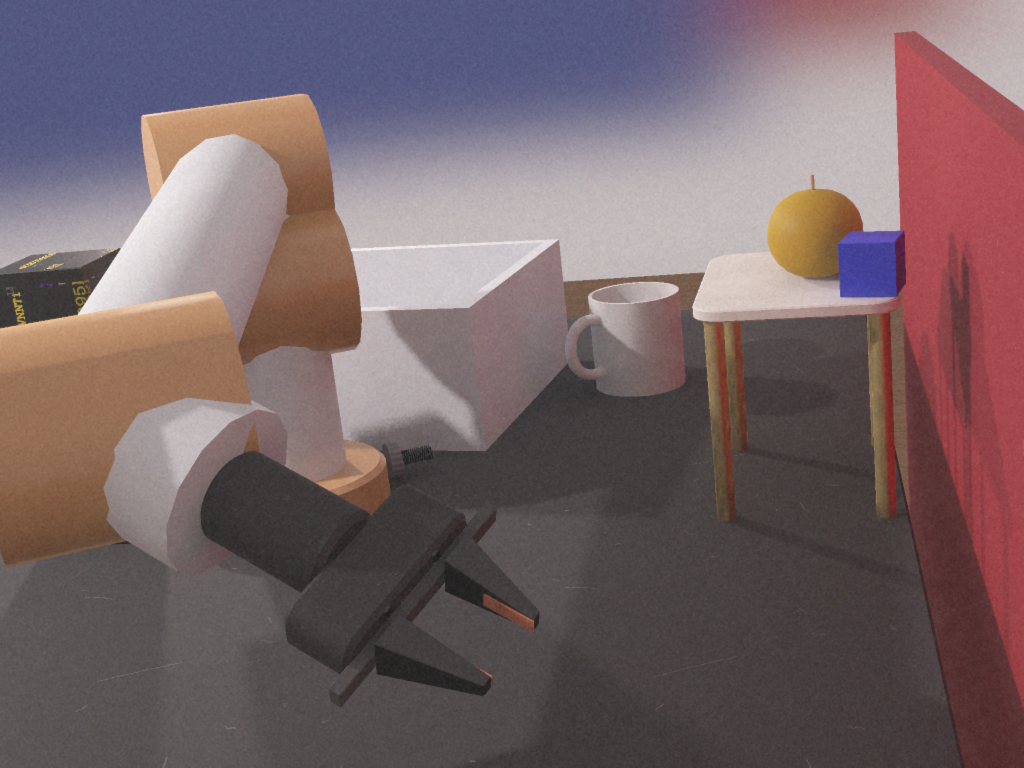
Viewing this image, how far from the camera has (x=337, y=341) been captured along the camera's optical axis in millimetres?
1005

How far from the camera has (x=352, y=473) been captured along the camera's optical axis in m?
1.028

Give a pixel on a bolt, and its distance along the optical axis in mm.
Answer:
(403,457), 1110 mm

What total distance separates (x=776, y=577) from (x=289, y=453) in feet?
1.169

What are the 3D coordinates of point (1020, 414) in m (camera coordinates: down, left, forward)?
(0.015, -0.252, 0.703)

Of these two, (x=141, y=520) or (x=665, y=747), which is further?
(x=665, y=747)

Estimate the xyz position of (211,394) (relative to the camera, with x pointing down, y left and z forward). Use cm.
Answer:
(0.5, 13.2, 62.1)

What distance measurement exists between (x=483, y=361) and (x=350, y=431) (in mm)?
131

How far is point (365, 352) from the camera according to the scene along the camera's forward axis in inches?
45.63

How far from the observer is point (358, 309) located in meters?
0.991

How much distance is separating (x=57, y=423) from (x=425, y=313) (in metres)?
0.550

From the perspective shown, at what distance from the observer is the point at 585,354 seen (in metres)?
1.400

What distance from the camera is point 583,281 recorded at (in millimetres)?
5825

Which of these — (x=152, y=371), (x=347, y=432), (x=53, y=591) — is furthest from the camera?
(x=347, y=432)

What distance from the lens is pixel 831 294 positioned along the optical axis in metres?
0.915

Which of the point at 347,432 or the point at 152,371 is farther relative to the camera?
the point at 347,432

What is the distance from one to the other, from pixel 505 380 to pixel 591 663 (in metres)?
0.446

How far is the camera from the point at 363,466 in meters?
1.041
